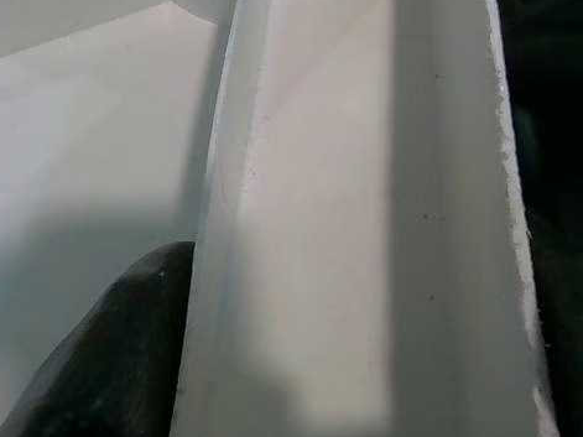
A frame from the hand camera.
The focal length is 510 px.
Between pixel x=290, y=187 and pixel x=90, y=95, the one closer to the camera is pixel x=290, y=187.
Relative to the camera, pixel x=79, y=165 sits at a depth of 5 inches.
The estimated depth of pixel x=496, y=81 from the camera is 3 inches.
